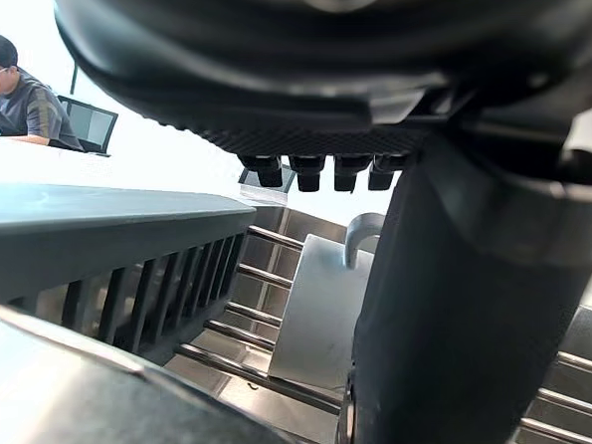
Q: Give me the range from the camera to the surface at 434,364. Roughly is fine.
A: 6 cm
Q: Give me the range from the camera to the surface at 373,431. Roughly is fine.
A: 7 cm
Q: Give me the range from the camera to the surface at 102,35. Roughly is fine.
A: 5 cm
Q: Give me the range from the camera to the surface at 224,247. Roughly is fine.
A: 19 cm
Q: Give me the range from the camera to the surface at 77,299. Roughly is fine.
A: 9 cm
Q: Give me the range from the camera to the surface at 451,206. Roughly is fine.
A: 5 cm
